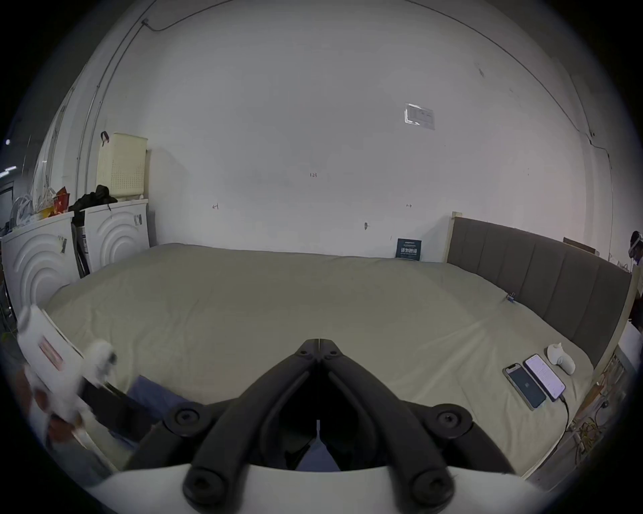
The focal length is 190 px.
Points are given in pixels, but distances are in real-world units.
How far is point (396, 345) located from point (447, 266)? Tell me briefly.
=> About 80.1 cm.
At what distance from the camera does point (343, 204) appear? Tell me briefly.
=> It's roughly 109.7 cm from the lens.
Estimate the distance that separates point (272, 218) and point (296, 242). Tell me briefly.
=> Roughly 21.0 cm in a straight line.
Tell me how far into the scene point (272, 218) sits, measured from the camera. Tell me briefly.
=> It's 112.3 cm away.
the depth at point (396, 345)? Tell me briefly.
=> Its depth is about 38.0 cm.
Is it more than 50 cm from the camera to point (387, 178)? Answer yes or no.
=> yes
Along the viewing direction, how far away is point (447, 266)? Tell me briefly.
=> Point (447, 266) sits about 94.2 cm away.
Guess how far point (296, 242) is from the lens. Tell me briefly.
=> 115.9 cm or so.
